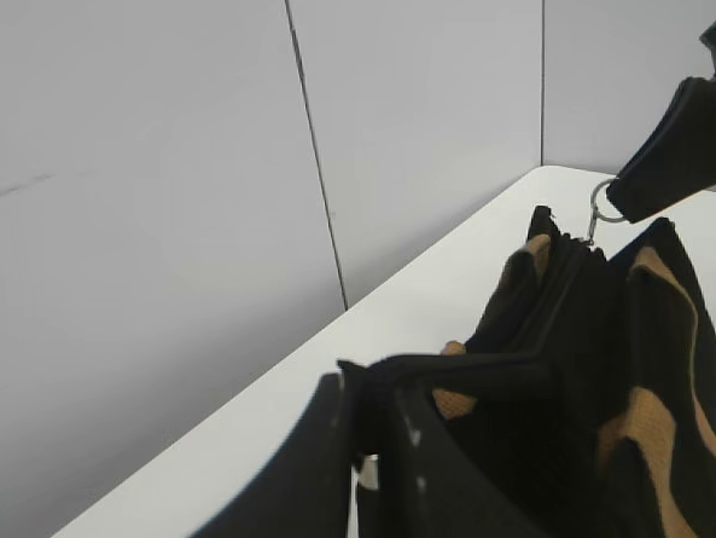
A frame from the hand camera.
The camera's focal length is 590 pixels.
**Question:** Camera-to-surface at [408, 261] range (centimetres)? A rough figure will do.
**Answer:** 72

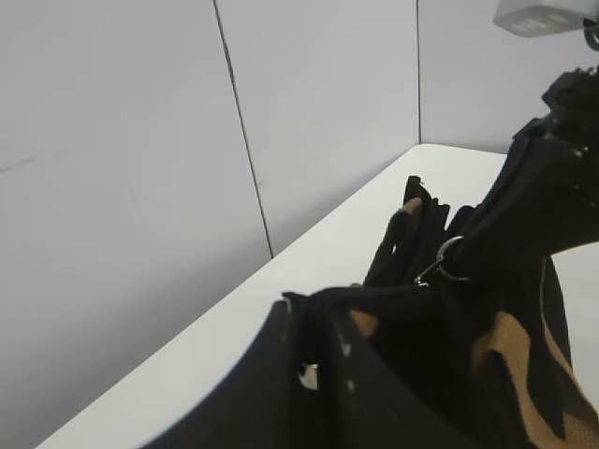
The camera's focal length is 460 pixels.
**Question:** Camera-to-surface at [25, 197] range (centimetres)? A rough figure will do.
**Answer:** 42

